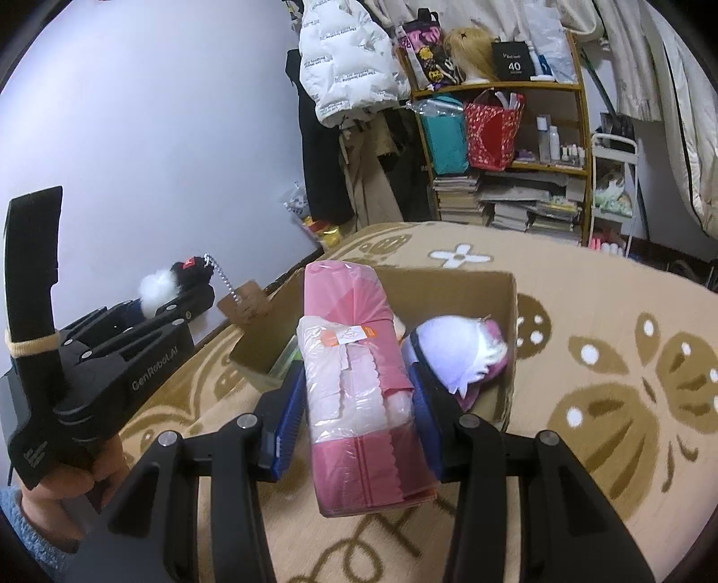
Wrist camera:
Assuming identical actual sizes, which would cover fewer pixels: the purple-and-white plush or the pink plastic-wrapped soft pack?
The purple-and-white plush

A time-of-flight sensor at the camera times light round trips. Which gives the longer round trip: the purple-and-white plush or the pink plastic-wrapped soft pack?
The purple-and-white plush

